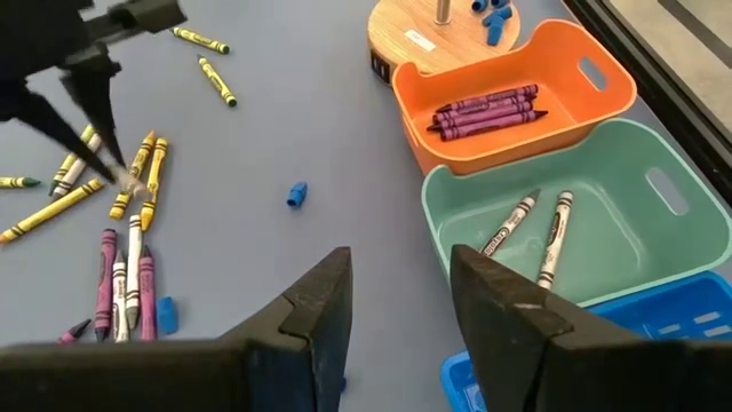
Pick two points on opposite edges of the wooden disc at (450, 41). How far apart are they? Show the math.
True size ≈ 12.7 cm
Edge pixels: (370, 41), (515, 41)
Size in the image = 515 - 370 = 145 px
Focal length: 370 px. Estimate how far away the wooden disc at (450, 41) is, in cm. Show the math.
Depth = focal length × true size / size in the image = 370 × 12.7 / 145 = 32.4 cm
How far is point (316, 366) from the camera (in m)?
0.07
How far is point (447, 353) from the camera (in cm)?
23.4
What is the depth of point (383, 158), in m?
0.31
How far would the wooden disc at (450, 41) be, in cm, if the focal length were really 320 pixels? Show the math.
Depth = focal length × true size / size in the image = 320 × 12.7 / 145 = 28.0 cm
